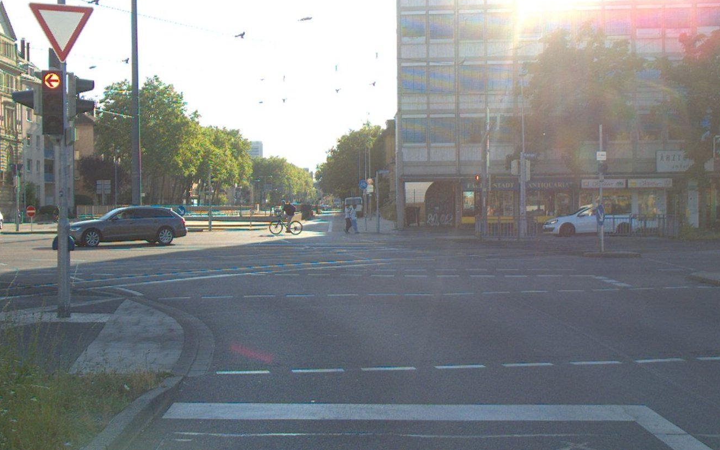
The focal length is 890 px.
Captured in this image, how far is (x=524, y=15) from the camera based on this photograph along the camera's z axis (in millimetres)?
54708

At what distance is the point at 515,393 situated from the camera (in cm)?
735

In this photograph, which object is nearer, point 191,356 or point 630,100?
point 191,356

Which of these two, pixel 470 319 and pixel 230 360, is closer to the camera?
pixel 230 360

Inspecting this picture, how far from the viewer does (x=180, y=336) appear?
33.5 feet

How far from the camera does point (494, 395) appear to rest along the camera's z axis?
720cm

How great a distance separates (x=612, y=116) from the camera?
5452cm

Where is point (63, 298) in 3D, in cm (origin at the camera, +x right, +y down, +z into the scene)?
(-487, 115, 1455)

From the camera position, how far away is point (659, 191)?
179 feet

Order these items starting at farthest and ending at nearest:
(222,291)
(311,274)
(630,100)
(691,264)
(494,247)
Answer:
(630,100), (494,247), (691,264), (311,274), (222,291)

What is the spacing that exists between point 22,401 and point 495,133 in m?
51.1

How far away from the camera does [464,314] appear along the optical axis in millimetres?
12529

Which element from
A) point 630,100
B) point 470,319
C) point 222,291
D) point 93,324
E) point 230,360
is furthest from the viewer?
point 630,100

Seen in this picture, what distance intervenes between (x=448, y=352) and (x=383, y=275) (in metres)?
9.76

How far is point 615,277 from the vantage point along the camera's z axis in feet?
59.5

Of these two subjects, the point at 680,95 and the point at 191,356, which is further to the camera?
the point at 680,95

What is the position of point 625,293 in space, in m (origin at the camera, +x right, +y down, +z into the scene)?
(4.53, 1.12, 15.18)

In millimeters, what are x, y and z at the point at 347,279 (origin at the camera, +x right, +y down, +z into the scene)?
(-251, 1040, 17877)

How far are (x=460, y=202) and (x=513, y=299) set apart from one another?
4109 centimetres

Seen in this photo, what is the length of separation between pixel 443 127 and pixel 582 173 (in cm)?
884

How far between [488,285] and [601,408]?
9.93 meters

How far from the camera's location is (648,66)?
49.2m

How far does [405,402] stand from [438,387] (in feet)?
2.03
